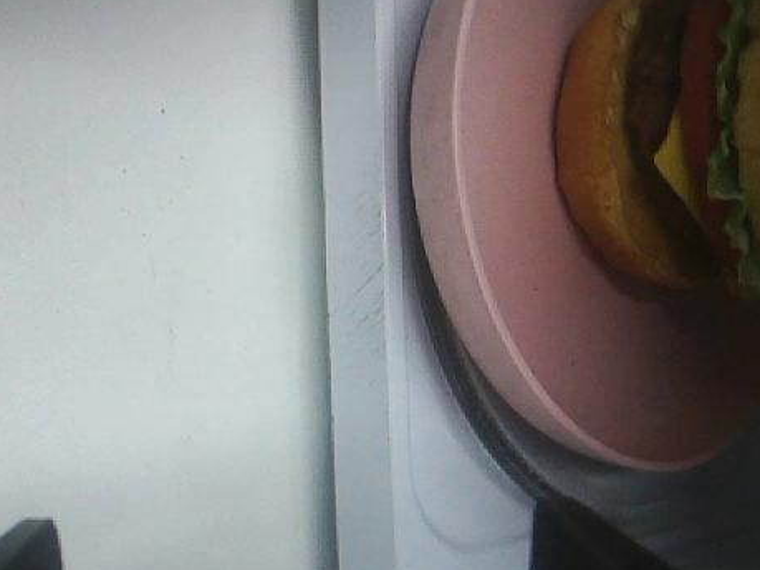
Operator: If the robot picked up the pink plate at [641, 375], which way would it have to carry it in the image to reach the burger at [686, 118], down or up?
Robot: up
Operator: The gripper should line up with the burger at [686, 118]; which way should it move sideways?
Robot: right
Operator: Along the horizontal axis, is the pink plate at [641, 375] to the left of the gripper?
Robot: no
